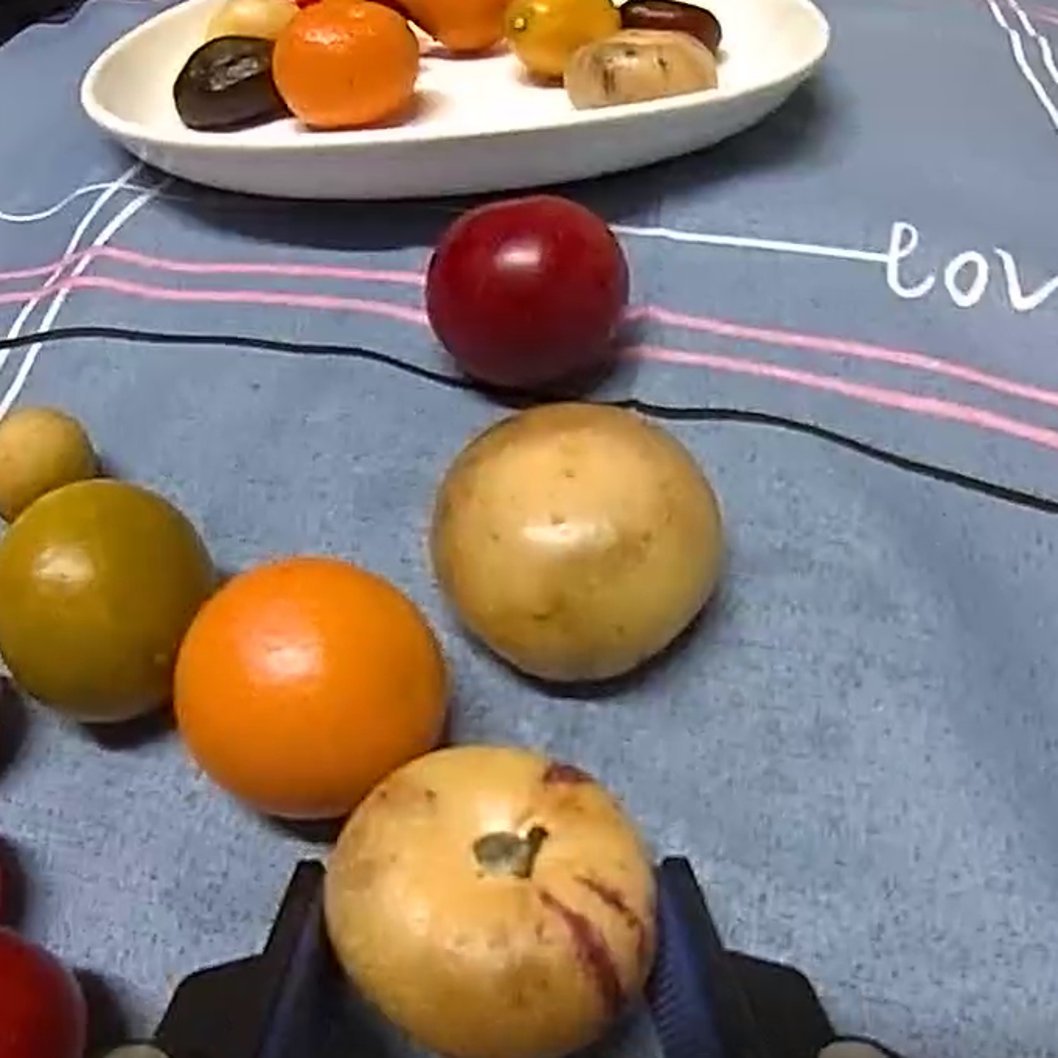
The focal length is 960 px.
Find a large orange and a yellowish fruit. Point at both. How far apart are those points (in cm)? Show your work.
Large orange: at (308, 679), depth: about 12.0 cm
Yellowish fruit: at (575, 539), depth: about 13.5 cm
Gap in the image plane: about 4.0 cm
Depth gap = 13.5 - 12.0 = 1.5 cm
Total distance = sqrt(gap in the image plane^2 + depth gap^2) = sqrt(4.0^2 + 1.5^2) = 4.3 cm
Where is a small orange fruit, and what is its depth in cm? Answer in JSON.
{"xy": [342, 62], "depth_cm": 24.8}
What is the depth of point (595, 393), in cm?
19.1
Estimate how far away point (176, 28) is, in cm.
30.9
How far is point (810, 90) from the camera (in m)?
0.279
